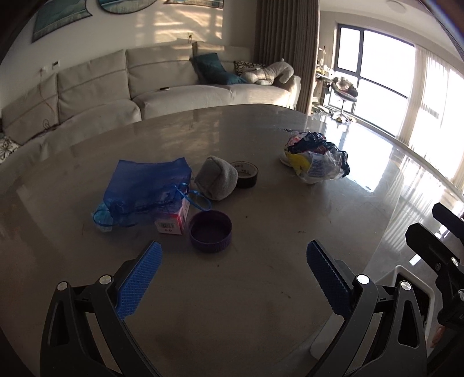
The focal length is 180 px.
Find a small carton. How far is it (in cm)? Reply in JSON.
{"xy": [174, 221], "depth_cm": 17.5}
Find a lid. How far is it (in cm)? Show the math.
Location: (211, 230)
Edge pixels: (188, 231), (231, 231)
Apparent size = 231 - 188 = 43 px
Real size ≈ 4.6 cm
Distance = focal length * real size / apparent size = 180 * 4.6 / 43 = 19.3 cm
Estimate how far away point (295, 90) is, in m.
1.65
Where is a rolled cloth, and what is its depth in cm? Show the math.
Location: (216, 178)
Edge pixels: (206, 197), (227, 161)
Apparent size = sqrt((227 - 206)^2 + (197 - 161)^2) = 42 px
Real size ≈ 5.3 cm
Distance = focal length * real size / apparent size = 180 * 5.3 / 42 = 22.7 cm
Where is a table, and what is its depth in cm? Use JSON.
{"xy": [261, 290], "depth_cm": 14.7}
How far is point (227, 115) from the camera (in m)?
0.56
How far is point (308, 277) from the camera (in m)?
0.16
